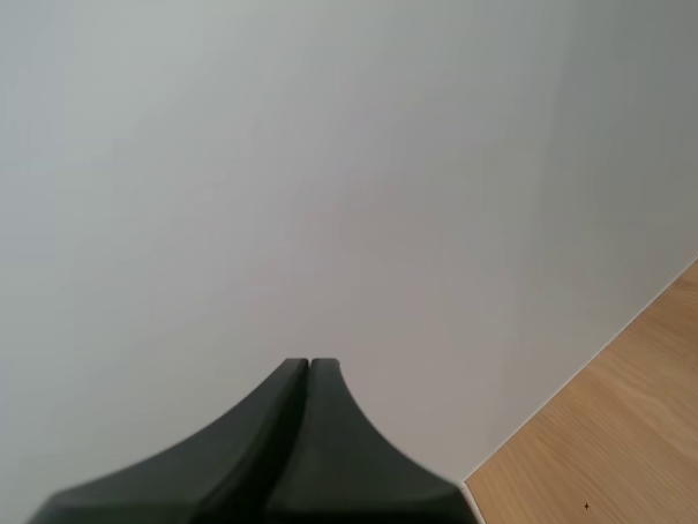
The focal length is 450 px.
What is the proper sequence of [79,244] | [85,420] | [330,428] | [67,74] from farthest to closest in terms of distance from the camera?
[85,420], [79,244], [67,74], [330,428]

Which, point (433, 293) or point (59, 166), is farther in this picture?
point (433, 293)

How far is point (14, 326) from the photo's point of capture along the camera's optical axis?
14.92 inches

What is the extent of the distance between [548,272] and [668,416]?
0.17 metres

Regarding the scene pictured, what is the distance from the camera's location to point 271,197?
0.38 metres

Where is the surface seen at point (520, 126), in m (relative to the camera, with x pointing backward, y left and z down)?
(-0.391, -0.151, -0.119)

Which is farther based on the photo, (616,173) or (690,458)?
(616,173)

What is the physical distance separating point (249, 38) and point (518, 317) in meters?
0.36

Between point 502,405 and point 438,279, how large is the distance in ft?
0.60

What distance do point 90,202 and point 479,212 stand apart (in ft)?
1.08

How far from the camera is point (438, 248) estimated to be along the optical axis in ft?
1.37

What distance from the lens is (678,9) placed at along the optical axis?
1.241ft

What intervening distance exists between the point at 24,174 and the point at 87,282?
9.3 centimetres

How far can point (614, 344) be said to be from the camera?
1.591ft

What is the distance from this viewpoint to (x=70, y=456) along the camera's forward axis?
0.43m

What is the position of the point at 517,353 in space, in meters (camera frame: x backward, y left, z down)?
(-0.477, -0.181, 0.099)

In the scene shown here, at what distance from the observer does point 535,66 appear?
374 millimetres

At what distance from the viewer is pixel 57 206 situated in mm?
351

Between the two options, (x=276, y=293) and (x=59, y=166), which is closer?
(x=59, y=166)

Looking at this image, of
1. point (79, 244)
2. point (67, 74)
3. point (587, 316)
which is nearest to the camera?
point (67, 74)

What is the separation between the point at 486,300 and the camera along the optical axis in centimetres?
44.7

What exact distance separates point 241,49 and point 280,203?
120 mm

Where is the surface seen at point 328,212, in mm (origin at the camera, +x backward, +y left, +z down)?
(-388, 18, -42)
